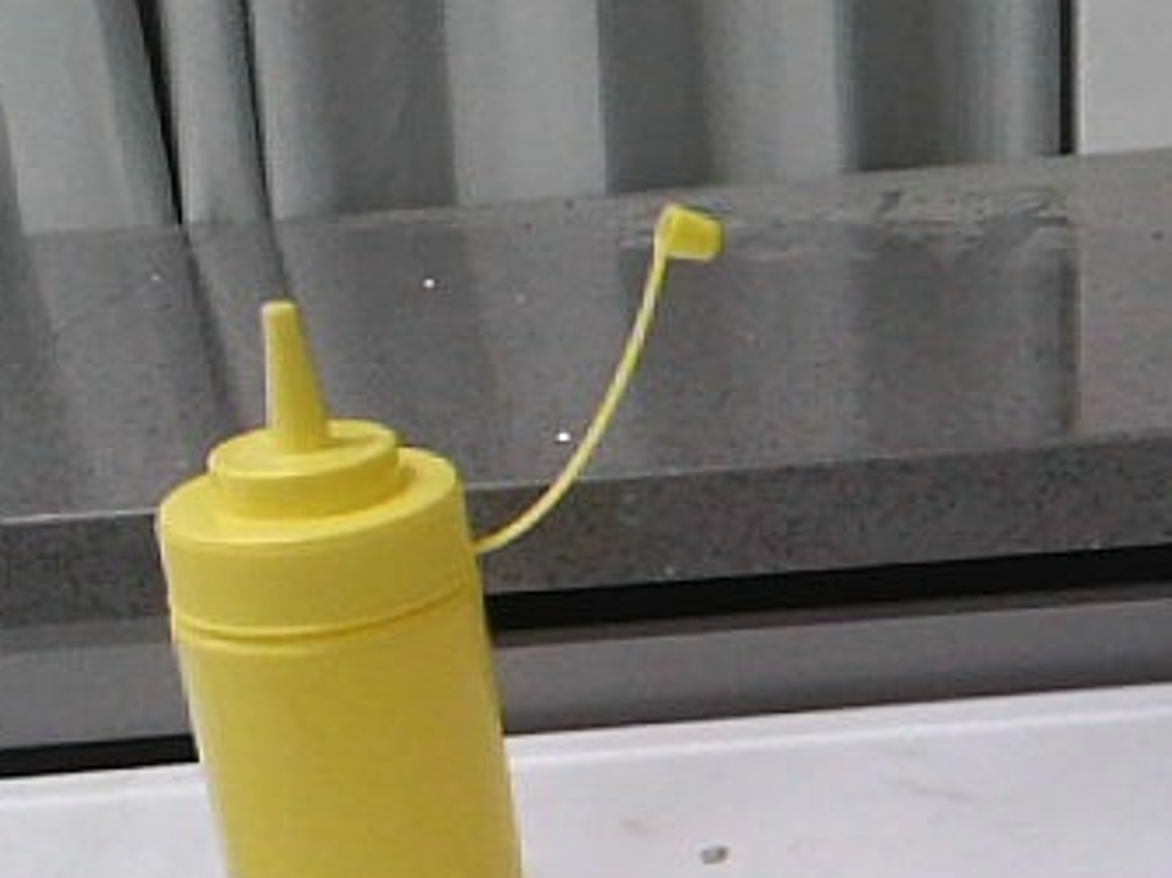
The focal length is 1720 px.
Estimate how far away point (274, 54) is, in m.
1.137
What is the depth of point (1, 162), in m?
1.187
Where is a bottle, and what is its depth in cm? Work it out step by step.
Position in the image: (330, 641)
Edge pixels: (209, 779), (498, 731)
Span in the image = √((498 - 209)² + (779 - 731)²) = 293 px
True span ≈ 5.8 cm
Depth = focal length · true span / span in the image = 1720 · 5.8 / 293 = 34.0 cm
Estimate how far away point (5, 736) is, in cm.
61.0
